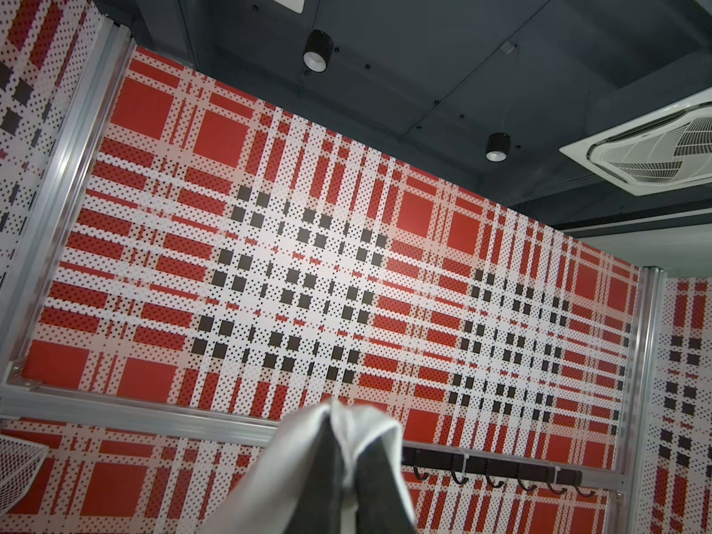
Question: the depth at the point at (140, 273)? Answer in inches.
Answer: 17.1

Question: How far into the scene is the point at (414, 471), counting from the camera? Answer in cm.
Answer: 58.4

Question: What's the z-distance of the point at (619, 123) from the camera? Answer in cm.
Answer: 194.4

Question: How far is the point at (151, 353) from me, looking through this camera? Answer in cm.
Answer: 43.9

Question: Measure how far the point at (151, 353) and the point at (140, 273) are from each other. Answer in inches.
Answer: 4.4

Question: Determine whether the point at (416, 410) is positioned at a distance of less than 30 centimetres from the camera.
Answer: nope

